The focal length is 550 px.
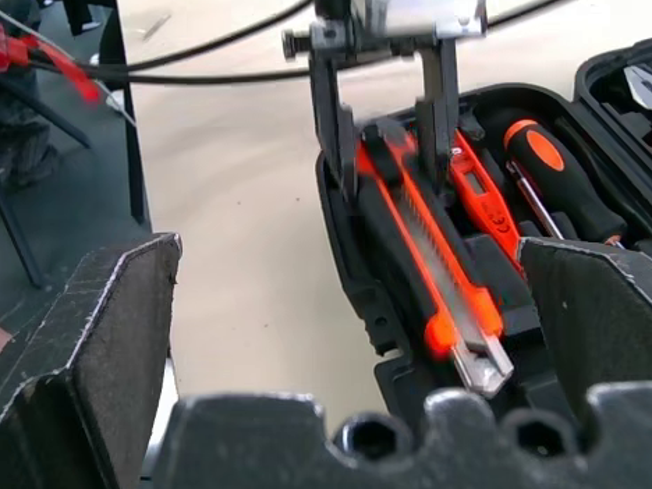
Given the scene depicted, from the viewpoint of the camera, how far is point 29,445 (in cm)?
5.7

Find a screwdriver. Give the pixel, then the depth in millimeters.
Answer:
(556,176), 261 millimeters

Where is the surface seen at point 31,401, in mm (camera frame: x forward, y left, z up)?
(57, 31, -17)

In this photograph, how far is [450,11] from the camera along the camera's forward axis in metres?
0.179

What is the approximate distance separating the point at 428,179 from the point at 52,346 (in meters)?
0.213

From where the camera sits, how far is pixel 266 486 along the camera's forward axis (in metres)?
0.044

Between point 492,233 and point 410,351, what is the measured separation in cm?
7.1

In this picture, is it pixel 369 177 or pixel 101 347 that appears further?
pixel 369 177

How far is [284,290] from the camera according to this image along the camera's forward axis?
273 millimetres

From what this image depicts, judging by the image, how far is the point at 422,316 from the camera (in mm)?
214

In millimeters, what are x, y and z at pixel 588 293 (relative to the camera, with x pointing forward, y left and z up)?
(81, -38, -7)

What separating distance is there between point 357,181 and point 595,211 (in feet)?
0.350

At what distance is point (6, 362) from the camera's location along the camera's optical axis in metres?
0.060

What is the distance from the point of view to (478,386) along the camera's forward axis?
0.652 feet

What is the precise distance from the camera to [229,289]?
0.279 meters

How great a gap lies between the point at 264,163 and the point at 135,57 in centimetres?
18.2

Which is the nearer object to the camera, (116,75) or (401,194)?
(401,194)

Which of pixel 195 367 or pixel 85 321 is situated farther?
pixel 195 367
